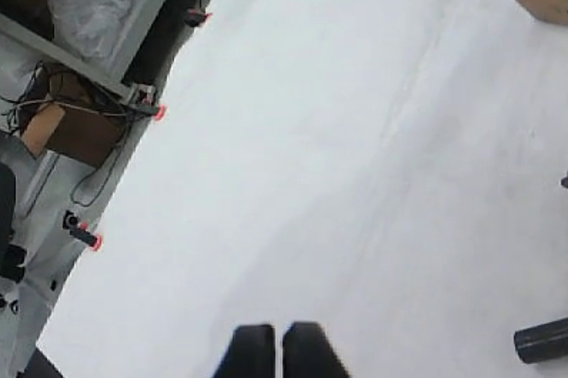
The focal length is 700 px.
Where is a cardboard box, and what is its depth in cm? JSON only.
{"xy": [84, 134], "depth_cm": 255.2}
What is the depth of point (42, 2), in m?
2.66
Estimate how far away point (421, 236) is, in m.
0.47
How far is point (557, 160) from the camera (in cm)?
41.5
